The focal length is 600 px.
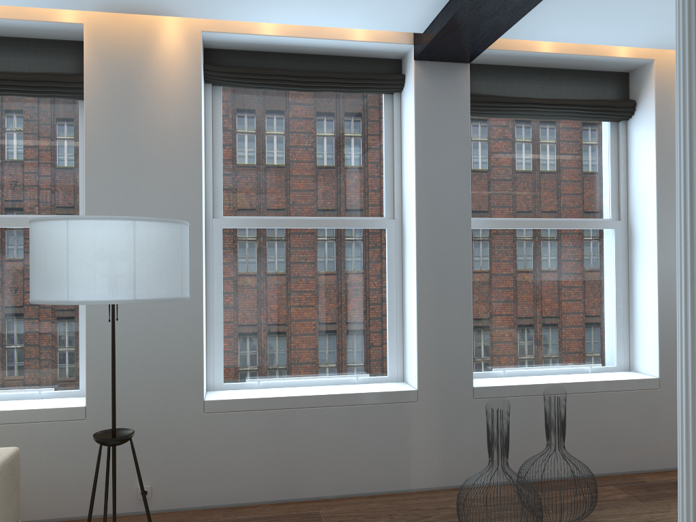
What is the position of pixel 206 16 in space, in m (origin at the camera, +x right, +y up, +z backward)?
(-0.84, 1.45, -3.57)

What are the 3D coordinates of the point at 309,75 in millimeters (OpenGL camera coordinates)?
(-263, 1274, -4132)

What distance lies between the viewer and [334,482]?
3.93m

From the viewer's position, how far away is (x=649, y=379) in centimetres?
437

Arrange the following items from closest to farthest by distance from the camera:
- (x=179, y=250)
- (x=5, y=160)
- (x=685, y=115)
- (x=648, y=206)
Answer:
(x=685, y=115), (x=179, y=250), (x=5, y=160), (x=648, y=206)

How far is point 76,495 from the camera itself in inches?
143

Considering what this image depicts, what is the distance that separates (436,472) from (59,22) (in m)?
3.72

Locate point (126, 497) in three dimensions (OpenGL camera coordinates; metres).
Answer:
(-1.35, -1.44, -3.69)

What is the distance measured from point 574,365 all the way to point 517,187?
4.66 ft

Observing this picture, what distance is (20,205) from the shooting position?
155 inches

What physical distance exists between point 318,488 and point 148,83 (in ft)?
9.13

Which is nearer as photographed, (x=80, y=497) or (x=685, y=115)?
(x=685, y=115)

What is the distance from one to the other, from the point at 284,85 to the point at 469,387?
2.43 metres

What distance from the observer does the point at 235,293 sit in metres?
4.15

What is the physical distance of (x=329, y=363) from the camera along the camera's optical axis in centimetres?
427

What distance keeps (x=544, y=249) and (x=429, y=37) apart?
184 centimetres

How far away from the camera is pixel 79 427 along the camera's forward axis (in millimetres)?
3637

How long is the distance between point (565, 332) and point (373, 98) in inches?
89.8

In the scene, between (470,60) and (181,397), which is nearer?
(181,397)

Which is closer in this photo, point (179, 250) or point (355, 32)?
point (179, 250)

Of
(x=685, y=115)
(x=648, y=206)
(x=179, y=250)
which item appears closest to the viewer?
(x=685, y=115)

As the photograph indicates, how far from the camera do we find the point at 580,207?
185 inches

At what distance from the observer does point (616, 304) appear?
15.4 feet
